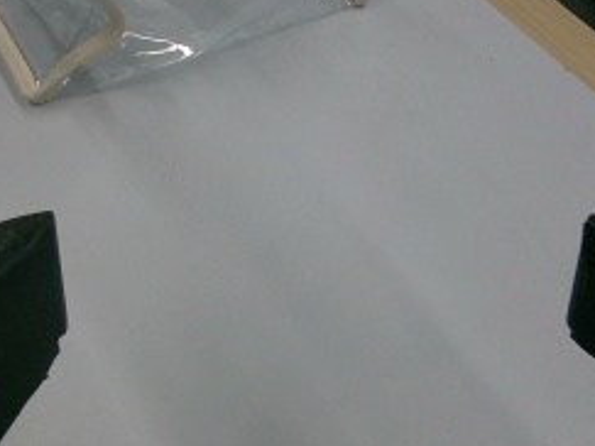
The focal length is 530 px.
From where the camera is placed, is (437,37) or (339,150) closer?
(339,150)

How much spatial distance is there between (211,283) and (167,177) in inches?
2.59

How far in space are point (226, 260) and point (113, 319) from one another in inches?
2.37

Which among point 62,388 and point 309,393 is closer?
point 62,388

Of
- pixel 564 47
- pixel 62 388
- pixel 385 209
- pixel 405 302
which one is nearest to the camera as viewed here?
pixel 62 388

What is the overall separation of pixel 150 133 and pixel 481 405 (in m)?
0.220

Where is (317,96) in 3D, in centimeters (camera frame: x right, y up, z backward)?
(1.2, 8.0, -33.5)

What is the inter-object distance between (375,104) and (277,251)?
0.127m

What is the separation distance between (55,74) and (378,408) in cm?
23.8

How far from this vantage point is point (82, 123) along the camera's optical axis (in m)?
0.292

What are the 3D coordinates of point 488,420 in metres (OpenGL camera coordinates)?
(0.088, -0.091, -0.253)

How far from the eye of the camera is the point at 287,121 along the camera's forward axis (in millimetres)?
321

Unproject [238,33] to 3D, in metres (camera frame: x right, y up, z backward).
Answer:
(-0.040, 0.128, -0.351)

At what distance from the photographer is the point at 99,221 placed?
26.4cm

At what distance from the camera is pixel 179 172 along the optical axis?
28.8cm

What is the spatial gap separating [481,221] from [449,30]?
0.539 ft

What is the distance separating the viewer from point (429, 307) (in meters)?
0.276

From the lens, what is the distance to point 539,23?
1.478 feet

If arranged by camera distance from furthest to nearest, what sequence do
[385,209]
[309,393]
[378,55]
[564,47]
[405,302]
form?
1. [564,47]
2. [378,55]
3. [385,209]
4. [405,302]
5. [309,393]

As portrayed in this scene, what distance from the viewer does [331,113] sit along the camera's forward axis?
0.330 metres

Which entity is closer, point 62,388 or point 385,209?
point 62,388

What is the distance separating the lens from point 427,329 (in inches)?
10.62

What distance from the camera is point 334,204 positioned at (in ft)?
0.972
